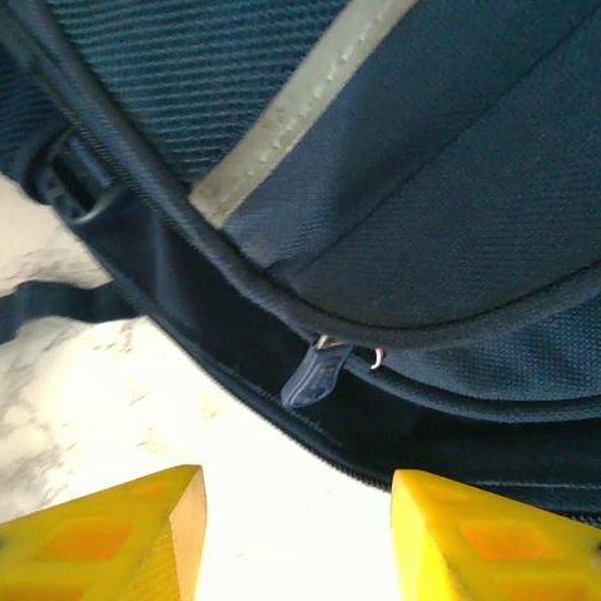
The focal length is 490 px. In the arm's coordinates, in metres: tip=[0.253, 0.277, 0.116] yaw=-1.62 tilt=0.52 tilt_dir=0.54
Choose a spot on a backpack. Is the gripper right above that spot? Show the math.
Backpack: at (406, 218)
Where the gripper would land: (349, 436)
Offset right in the image ≈ 0.020 m
Offset up in the image ≈ 0.051 m
Image right, in the arm's axes = (cos(yaw), sin(yaw)) = (cos(-1.62), sin(-1.62)) = (-0.049, -0.999)
Image up, in the arm's axes = (-sin(yaw), cos(yaw)) = (0.999, -0.049)
Move = offset right × image right + offset up × image up = 0.020 × (-0.049, -0.999) + 0.051 × (0.999, -0.049) = (0.050, -0.022) m
Goal = tip + move = (0.253, 0.277) + (0.050, -0.022) = (0.303, 0.255) m
Length of the move = √(0.050² + (-0.022)²) = 0.055 m
Lined up (within 0.02 m)? 0.055 ≥ 0.02, so no
